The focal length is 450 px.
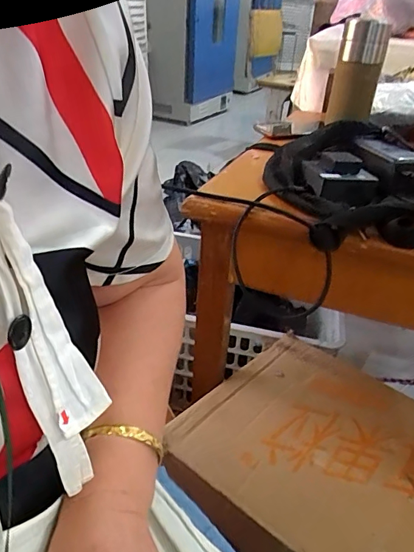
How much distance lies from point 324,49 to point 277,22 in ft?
5.77

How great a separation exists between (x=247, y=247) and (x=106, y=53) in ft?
1.23

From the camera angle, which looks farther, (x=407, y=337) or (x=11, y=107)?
(x=407, y=337)

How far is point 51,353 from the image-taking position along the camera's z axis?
0.21 metres

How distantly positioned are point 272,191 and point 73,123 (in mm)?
369

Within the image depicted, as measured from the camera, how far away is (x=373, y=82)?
72.0cm

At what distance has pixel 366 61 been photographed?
0.68 m

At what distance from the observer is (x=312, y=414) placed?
2.019 ft

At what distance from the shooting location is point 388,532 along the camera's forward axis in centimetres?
48.7

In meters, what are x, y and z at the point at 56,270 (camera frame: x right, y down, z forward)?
(-0.069, -0.002, 0.206)

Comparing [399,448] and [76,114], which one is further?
[399,448]

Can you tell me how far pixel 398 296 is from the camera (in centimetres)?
50.3

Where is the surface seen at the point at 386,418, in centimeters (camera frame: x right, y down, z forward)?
(24.9, 19.8, 61.7)

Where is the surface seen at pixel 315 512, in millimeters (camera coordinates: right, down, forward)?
(124, 270, 507)

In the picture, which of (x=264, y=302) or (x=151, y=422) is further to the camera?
(x=264, y=302)

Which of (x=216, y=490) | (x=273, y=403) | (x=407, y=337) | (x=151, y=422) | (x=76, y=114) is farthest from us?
(x=407, y=337)

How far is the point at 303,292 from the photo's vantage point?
0.55 m

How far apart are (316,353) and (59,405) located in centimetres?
59.6

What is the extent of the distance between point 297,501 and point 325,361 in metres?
0.25

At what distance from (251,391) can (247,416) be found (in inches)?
1.78

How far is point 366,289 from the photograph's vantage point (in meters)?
0.52

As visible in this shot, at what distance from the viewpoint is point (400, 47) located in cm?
95.2

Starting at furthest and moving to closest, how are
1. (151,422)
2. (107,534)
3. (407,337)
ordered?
(407,337), (151,422), (107,534)
